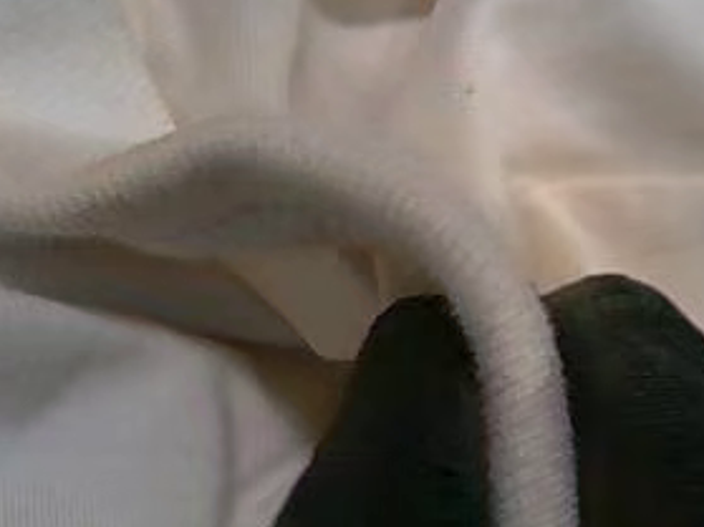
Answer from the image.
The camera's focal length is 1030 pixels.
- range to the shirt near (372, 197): 82 millimetres
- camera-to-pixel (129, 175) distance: 101 millimetres
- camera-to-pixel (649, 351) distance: 74 millimetres
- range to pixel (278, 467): 124 millimetres
